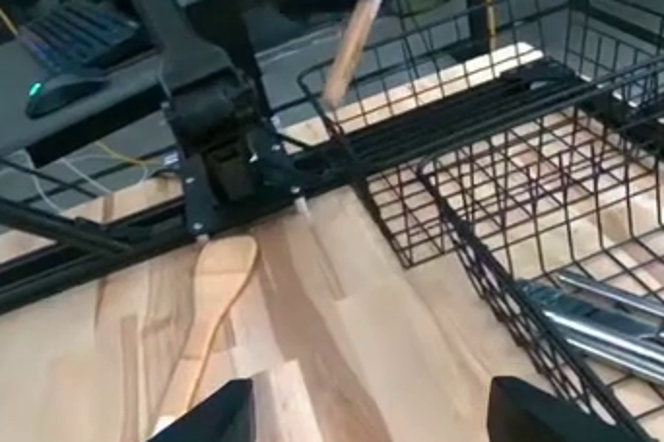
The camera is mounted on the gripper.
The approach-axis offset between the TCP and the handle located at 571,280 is 13.6 inches.
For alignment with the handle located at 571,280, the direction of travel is right.
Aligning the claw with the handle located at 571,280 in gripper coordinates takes 6.9 inches right and 3.9 inches down.
